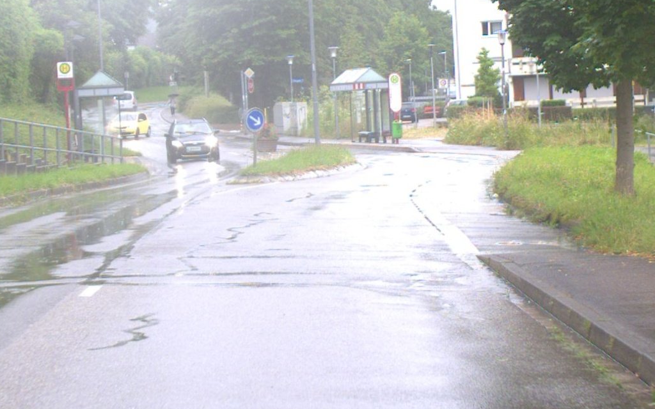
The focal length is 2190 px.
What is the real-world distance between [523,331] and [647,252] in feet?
20.4

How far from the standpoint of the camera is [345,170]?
48.7 metres

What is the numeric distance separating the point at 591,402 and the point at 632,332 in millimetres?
2589

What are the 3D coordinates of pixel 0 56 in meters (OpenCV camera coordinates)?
(-9.78, -4.39, 65.22)

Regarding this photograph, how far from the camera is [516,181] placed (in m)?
38.8

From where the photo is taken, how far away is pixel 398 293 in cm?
1753

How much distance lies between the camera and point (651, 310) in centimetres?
1477

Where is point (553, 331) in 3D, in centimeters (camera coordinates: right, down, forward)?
(154, 86, 1504)

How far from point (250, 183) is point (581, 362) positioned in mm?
28850

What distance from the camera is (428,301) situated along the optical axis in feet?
55.5

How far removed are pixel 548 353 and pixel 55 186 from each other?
3091cm

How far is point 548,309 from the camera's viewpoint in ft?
54.8

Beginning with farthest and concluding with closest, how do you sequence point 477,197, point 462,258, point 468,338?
point 477,197
point 462,258
point 468,338

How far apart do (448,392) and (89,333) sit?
140 inches

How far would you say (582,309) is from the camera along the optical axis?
15454 mm

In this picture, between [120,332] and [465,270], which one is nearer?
[120,332]

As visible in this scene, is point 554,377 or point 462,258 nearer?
point 554,377

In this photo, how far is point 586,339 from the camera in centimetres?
1470

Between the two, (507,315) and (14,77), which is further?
(14,77)

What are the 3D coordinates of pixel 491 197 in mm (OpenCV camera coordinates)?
(2666, -111, 35732)

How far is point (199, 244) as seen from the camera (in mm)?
23421

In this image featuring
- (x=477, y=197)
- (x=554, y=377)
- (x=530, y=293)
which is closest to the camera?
(x=554, y=377)

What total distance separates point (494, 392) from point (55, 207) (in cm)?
3269
